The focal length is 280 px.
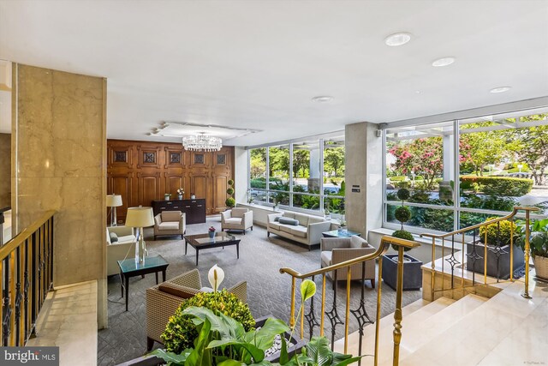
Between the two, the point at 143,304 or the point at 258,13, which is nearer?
the point at 258,13

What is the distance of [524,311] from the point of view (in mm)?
2768

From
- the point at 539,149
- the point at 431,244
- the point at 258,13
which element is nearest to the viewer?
the point at 258,13

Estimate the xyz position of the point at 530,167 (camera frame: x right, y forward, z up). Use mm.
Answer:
(3793, 4164, 228)

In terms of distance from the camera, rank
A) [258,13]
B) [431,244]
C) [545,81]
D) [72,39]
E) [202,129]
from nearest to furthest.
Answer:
[258,13]
[72,39]
[545,81]
[431,244]
[202,129]

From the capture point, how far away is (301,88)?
3578mm

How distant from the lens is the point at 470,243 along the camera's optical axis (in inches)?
149

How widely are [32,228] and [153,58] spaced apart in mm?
1739

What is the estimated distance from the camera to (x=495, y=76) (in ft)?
10.0

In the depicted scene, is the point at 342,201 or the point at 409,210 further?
the point at 342,201

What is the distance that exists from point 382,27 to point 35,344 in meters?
3.45

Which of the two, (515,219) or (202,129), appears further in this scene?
(202,129)

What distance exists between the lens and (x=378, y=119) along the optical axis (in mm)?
5480

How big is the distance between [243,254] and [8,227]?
185 inches

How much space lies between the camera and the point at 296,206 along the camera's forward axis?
342 inches

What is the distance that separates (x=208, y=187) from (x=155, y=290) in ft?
25.8

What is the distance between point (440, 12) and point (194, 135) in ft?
20.5

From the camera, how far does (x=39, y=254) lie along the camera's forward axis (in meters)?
2.38

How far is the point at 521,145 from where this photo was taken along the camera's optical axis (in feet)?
13.9

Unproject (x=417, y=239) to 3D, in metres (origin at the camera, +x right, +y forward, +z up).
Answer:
(2.65, 5.21, -1.05)

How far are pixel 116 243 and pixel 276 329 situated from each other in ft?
15.0

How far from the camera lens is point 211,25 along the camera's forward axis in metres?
2.04

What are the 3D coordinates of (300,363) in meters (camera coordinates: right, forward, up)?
(0.11, 1.12, -0.71)
